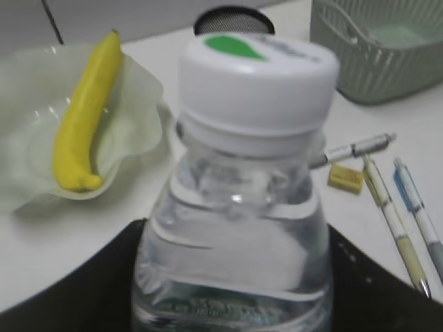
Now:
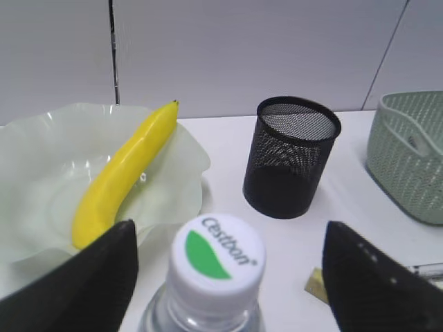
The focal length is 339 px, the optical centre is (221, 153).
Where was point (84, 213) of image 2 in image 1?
[61, 157]
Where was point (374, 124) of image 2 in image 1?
[312, 16]
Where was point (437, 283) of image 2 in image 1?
[368, 152]
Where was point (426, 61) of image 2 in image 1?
out of view
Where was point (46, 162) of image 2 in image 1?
[10, 116]
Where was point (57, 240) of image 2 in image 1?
[44, 183]
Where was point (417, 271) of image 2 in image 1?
[354, 148]
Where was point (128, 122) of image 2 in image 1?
[76, 61]
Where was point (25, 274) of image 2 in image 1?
[27, 216]
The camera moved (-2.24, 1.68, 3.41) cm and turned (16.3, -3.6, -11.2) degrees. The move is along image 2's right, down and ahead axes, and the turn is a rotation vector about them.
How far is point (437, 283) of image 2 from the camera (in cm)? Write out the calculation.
Match in image 1: (368, 152)
Lens distortion: small
Corrected for the turn = (368, 152) rotated by (-16.3, 3.6, 11.2) degrees = (390, 286)
Disparity in x = 390 − 437 = -47 px
Pixels from centre = 390 − 221 = 169 px
Depth = (focal length × move right − pixels from centre × move ahead) / disparity = (339 × (-2.24) − 169 × 3.41) / (-47) = (-759.36 − 576.29) / (-47) = -1335.65 / (-47) = 28.4 cm
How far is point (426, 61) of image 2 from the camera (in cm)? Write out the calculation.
Match in image 1: out of view, so can't triangulate
Estimated depth ≈ 53.1 cm
